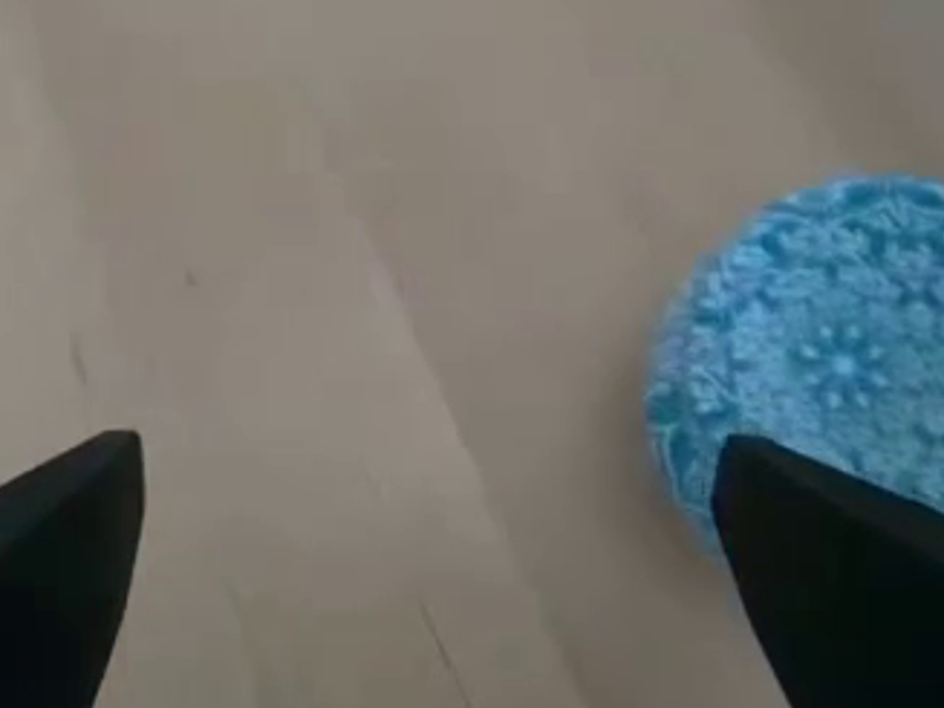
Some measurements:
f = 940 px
Which way is the blue patterned holder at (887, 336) from the gripper, left or right? -> right
What is the remaining forward travel for the fingers to reach the blue patterned holder? No need to be exact. Spell it out. -> one inch
